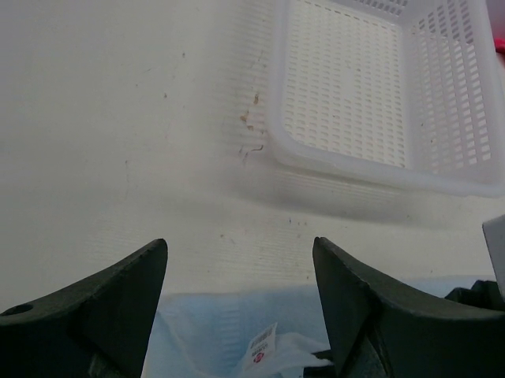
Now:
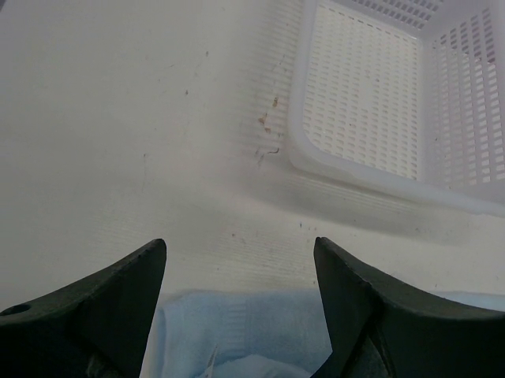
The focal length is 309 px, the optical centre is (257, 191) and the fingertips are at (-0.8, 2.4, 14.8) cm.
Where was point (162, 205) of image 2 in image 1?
[147, 210]
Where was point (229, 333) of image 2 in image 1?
[223, 334]
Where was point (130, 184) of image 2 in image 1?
[114, 192]
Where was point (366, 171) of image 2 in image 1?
[353, 162]
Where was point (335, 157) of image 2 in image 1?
[320, 151]
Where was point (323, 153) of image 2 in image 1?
[306, 148]
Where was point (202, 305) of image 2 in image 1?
[195, 307]
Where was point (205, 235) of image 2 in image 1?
[193, 237]
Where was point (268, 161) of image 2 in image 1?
[253, 159]
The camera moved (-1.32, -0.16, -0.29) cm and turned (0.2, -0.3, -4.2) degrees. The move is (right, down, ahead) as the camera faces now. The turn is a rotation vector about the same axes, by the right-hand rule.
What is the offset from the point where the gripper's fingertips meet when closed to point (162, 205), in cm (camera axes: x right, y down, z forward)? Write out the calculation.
Match in image 1: (147, 210)
Lens distortion: small
Without the rotation = (147, 210) rotated by (-0.2, 0.3, 4.2) degrees = (148, 203)
Shift in x = 148 − 162 = -14 px
Pixels from centre = 148 − 257 = -109 px
Depth = (focal length × move right − pixels from centre × move ahead) ÷ shift = (309 × (-1.32) − (-109) × (-0.29)) ÷ (-14) = (-407.88 − 31.61) ÷ (-14) = -439.49 ÷ (-14) = 31.4 cm
Right of the camera = (x − centre x) × depth ÷ focal length = (162 − 257) × 31.4 ÷ 309 = -9.7 cm
Down from the camera = (y − centre y) × depth ÷ focal length = (205 − 191) × 31.4 ÷ 309 = 1.4 cm
From the fingertips = (right, down, depth) − fingertips = (-9.7, 1.4, 31.4) − (-0.8, 2.4, 14.8) = (-8.9, -1.0, 16.6) cm
Between the fingers? no
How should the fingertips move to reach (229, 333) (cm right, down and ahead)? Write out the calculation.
Match in image 1: (223, 334)
Lens distortion: small
Without the rotation = (223, 334) rotated by (-0.2, 0.3, 4.2) degrees = (214, 332)
Shift in x = 214 − 229 = -15 px
Pixels from centre = 214 − 257 = -43 px
Depth = (focal length × move right − pixels from centre × move ahead) ÷ shift = (309 × (-1.32) − (-43) × (-0.29)) ÷ (-15) = (-407.88 − 12.47) ÷ (-15) = -420.35 ÷ (-15) = 28.0 cm
Right of the camera = (x − centre x) × depth ÷ focal length = (229 − 257) × 28.0 ÷ 309 = -2.5 cm
Down from the camera = (y − centre y) × depth ÷ focal length = (333 − 191) × 28.0 ÷ 309 = 12.9 cm
From the fingertips = (right, down, depth) − fingertips = (-2.5, 12.9, 28.0) − (-0.8, 2.4, 14.8) = (-1.7, 10.5, 13.2) cm
Between the fingers? no
